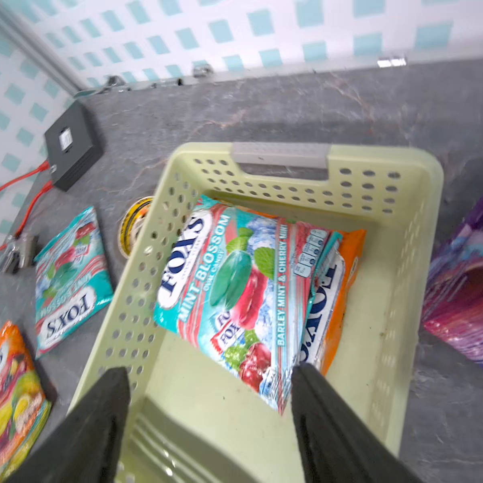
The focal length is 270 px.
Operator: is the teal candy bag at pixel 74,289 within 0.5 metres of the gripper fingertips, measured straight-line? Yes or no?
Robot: yes
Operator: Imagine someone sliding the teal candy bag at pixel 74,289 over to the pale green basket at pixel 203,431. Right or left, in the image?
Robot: right
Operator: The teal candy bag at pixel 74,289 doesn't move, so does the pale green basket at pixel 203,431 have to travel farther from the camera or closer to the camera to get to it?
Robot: farther
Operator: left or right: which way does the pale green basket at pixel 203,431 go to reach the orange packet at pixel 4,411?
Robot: left
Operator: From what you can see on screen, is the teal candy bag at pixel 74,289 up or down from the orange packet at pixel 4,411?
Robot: up
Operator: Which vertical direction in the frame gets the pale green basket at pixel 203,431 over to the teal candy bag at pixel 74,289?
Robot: up
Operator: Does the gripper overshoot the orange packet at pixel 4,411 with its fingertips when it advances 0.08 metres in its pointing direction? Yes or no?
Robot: no
